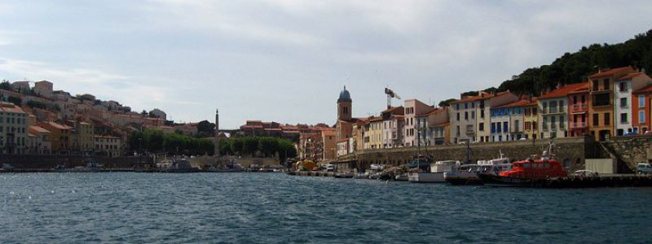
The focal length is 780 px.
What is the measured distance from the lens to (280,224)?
37.2m

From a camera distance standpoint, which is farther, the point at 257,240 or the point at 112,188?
the point at 112,188

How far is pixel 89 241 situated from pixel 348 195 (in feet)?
95.9

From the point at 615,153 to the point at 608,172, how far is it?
2.04 meters

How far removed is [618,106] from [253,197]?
36.1 m

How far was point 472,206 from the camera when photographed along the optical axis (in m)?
45.5

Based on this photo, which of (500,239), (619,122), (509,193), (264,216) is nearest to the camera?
(500,239)

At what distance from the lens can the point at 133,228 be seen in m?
35.8

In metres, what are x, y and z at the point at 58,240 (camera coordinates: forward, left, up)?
(31.56, 10.81, -4.79)

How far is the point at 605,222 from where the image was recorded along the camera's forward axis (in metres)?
36.1

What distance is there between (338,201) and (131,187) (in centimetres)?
3073

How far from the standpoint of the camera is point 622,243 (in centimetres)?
2969

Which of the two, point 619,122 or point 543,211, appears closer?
point 543,211

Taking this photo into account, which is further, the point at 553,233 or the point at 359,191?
the point at 359,191

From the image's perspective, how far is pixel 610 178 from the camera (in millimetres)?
59719

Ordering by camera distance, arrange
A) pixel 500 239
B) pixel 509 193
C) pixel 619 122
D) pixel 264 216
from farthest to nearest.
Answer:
1. pixel 619 122
2. pixel 509 193
3. pixel 264 216
4. pixel 500 239

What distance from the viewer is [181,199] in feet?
183

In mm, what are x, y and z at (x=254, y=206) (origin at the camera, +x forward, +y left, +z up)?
(47812, 4363, -5211)

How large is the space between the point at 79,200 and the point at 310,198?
16239 mm

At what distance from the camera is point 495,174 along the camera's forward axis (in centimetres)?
6538

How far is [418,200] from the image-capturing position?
167 feet

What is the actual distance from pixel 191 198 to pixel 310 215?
18250 millimetres

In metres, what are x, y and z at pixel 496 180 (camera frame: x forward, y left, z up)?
(64.12, -14.01, -4.78)
